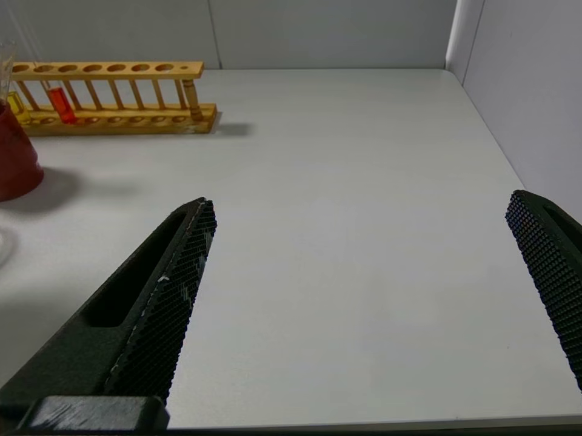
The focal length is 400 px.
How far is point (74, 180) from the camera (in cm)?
47.5
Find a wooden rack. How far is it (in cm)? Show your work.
Location: (186, 117)
Edges: (114, 62), (115, 133)
Apparent span = sqrt((115 - 114)^2 + (133 - 62)^2) = 71 px
True span: about 9.7 cm
Depth = focal length * true span / apparent span = 400 * 9.7 / 71 = 54.6 cm
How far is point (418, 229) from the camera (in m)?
0.43
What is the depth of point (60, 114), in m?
0.56
